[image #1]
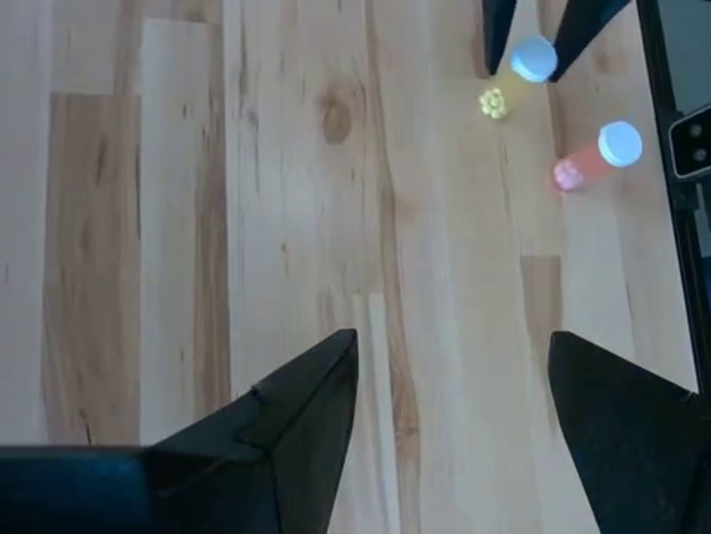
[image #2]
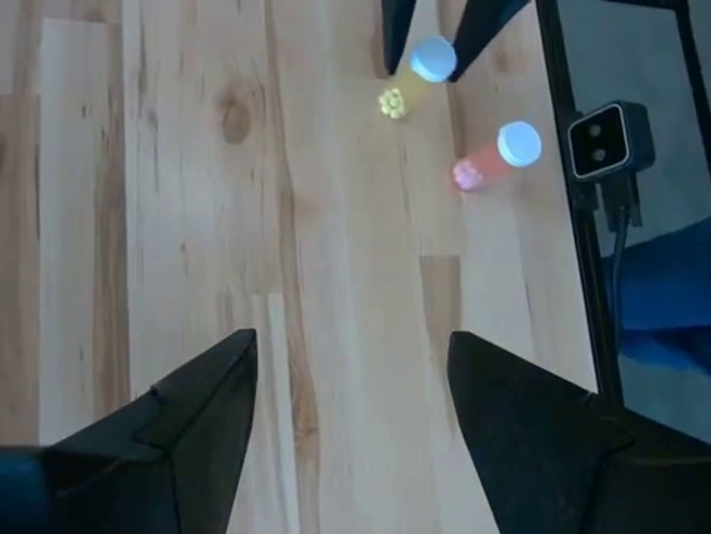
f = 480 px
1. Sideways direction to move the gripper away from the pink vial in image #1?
left
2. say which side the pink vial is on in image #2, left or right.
right
